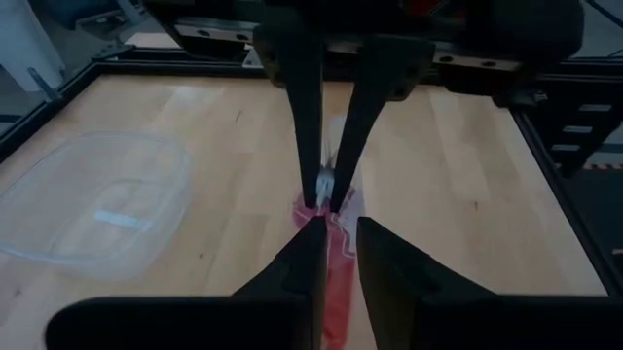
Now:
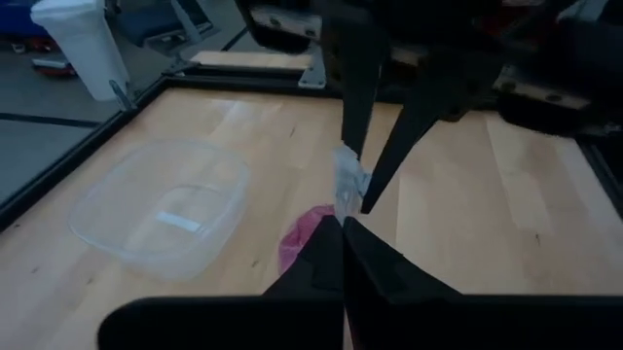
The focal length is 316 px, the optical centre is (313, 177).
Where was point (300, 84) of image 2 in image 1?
[244, 65]
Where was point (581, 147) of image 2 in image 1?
[514, 116]
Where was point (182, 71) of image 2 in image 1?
[115, 55]
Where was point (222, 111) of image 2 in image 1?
[162, 97]
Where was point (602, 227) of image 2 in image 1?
[532, 191]
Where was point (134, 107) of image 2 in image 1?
[60, 97]
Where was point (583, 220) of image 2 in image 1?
[516, 185]
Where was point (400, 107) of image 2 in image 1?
[348, 85]
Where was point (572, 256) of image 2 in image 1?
[507, 220]
